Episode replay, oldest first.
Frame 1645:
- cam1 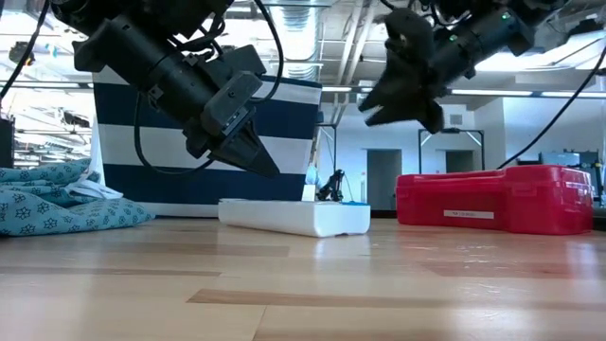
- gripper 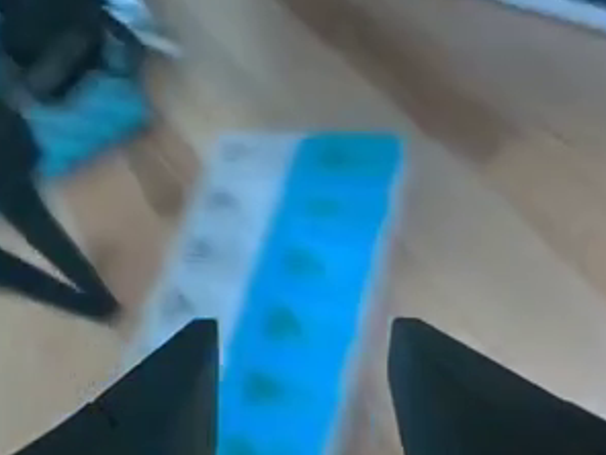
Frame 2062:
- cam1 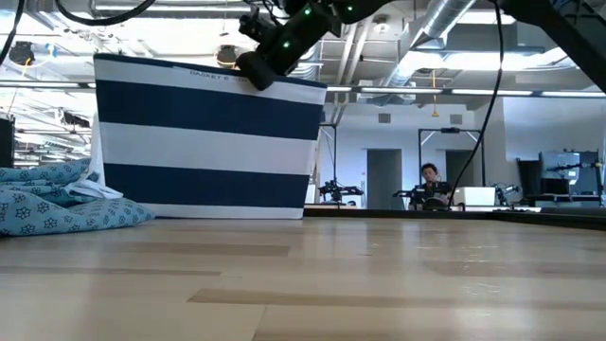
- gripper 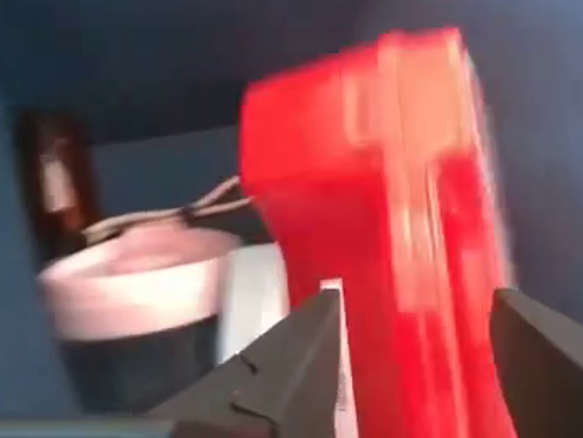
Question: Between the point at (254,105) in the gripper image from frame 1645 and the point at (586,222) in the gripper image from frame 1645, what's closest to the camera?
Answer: point at (586,222) in the gripper image from frame 1645

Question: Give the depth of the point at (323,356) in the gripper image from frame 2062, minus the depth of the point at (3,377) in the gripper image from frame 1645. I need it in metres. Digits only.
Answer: -0.226

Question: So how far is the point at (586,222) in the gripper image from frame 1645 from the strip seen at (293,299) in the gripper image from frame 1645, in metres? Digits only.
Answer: 0.117

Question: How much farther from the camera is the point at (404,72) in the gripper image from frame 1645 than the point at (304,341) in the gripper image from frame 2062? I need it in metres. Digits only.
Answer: 0.260

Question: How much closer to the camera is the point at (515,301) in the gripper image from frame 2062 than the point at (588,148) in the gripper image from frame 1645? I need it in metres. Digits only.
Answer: 0.192

